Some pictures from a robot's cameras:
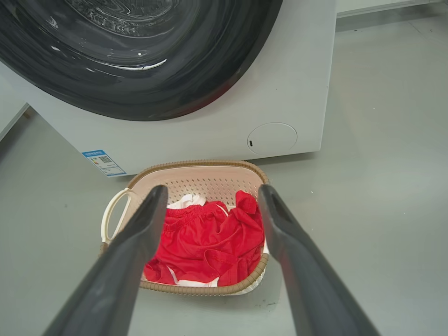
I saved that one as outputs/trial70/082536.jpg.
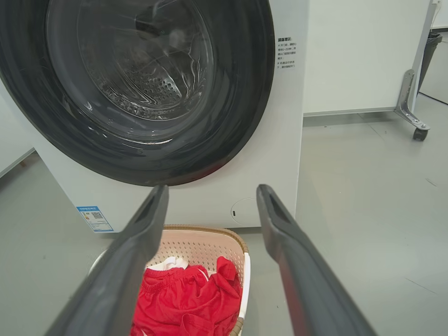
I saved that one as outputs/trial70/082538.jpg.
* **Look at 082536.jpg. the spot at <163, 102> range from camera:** 42.4 cm
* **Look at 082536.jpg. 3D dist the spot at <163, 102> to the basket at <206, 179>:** 17.0 cm
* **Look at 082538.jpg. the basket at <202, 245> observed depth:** 51.1 cm
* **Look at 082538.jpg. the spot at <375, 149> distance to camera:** 93.0 cm
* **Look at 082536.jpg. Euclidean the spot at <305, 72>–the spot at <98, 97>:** 37.7 cm
